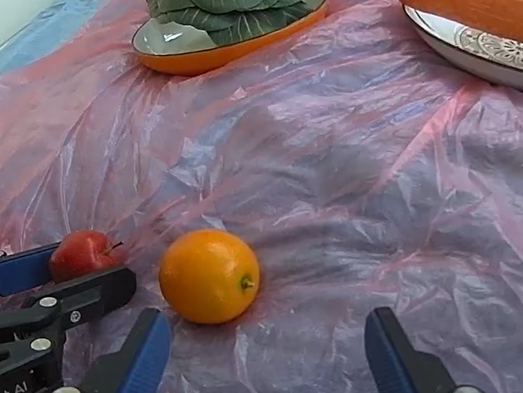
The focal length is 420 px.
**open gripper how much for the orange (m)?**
0.039 m.

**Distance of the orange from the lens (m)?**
0.149 m.

